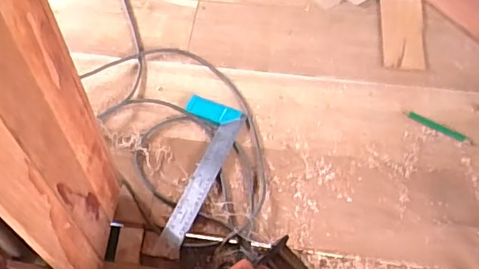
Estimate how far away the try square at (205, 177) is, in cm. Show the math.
Edges: (218, 102), (167, 257)
Physical size: about 28.9 cm
Apparent size = sqrt((218 - 167)^2 + (257 - 102)^2) = 163 px
Focal length: about 520 px
Distance = focal length * physical size / apparent size = 520 * 28.9 / 163 = 92.2 cm
